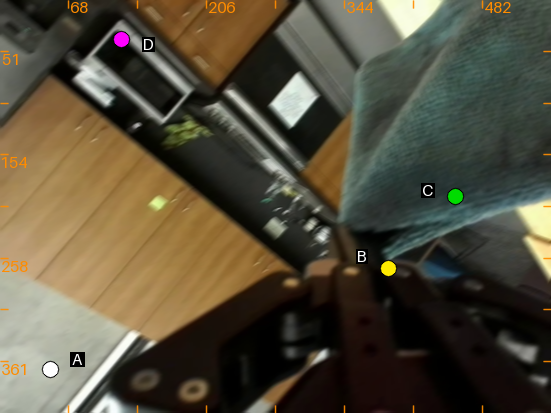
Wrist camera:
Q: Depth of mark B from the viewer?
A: 0.4 ft
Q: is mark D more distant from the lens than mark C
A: yes
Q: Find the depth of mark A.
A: 11.1 ft
